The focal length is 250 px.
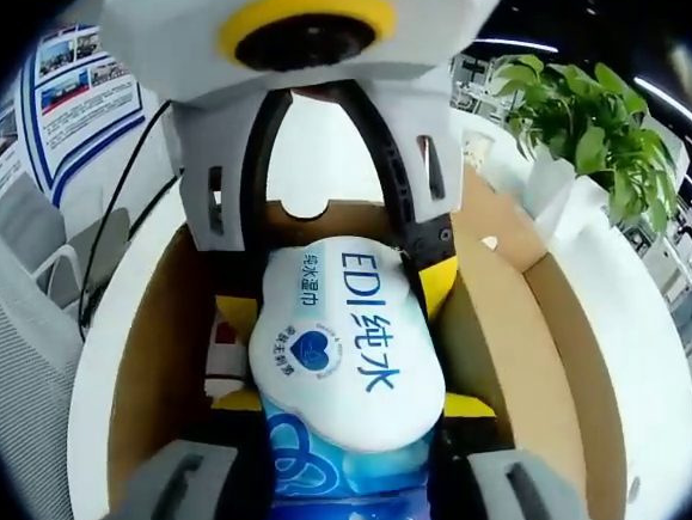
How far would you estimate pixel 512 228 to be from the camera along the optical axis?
0.174m

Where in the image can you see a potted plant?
(581, 120)

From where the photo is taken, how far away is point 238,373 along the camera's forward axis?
0.128 m

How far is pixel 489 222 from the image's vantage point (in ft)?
0.554

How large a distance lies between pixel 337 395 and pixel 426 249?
2.62 inches

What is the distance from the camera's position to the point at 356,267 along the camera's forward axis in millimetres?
120

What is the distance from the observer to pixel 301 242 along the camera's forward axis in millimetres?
160

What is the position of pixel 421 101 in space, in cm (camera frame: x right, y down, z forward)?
(2.5, -5.4, 7.0)

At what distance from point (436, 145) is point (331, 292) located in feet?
0.238

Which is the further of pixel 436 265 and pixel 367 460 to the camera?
pixel 436 265

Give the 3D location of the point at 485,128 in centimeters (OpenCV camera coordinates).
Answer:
(61.6, -60.1, 89.2)

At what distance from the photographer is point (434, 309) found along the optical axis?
12.2 cm

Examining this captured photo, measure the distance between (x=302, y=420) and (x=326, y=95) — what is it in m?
0.115

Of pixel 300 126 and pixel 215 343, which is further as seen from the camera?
pixel 300 126

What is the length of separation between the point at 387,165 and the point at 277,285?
6.8 cm

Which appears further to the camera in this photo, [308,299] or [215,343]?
[215,343]

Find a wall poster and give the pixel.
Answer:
(79, 72)

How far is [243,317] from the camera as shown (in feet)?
0.354

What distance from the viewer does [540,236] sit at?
12.41 inches
